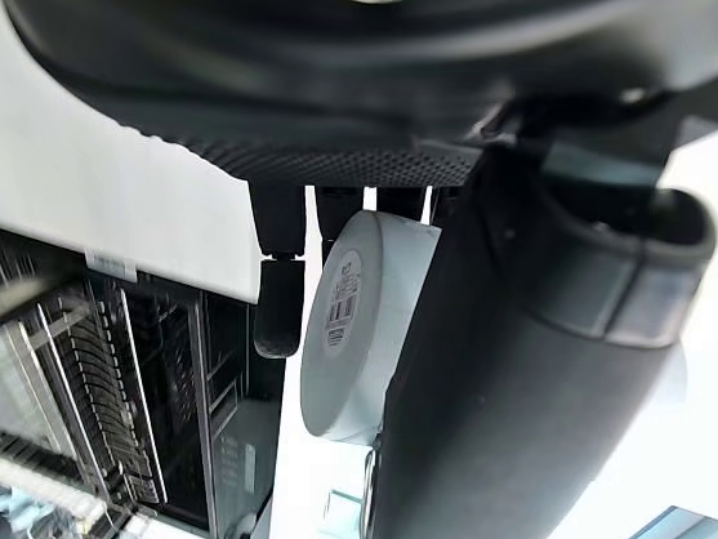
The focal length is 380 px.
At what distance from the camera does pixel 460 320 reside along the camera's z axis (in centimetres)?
5.2

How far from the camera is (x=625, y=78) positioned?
43mm

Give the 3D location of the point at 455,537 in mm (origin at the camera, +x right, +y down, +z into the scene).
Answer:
(16, 46, 62)

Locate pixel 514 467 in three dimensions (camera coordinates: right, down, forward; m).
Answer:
(0.023, 0.029, 0.054)

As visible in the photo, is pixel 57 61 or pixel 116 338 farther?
pixel 116 338

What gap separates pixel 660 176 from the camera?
4.8 centimetres

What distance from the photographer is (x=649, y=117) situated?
4.5 cm

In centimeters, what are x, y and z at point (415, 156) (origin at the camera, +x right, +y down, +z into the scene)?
(1.2, -2.3, 8.0)

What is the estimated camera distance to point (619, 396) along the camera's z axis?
4.7cm

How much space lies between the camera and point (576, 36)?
39 millimetres

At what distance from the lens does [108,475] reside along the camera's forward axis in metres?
0.59

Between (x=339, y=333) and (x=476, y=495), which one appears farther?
(x=339, y=333)

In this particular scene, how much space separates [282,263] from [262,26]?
10.7 centimetres

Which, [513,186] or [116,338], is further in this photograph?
[116,338]

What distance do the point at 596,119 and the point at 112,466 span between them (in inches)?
29.09

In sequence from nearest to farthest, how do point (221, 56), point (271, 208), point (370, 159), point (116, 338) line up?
point (221, 56) → point (370, 159) → point (271, 208) → point (116, 338)

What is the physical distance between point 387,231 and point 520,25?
6.4 cm

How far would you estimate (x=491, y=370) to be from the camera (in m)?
0.05

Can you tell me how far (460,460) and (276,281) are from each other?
0.330 ft

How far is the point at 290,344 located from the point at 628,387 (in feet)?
0.36

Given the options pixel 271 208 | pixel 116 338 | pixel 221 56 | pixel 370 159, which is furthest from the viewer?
pixel 116 338

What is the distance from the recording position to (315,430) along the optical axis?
0.11 m

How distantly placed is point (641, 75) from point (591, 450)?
1.86 inches
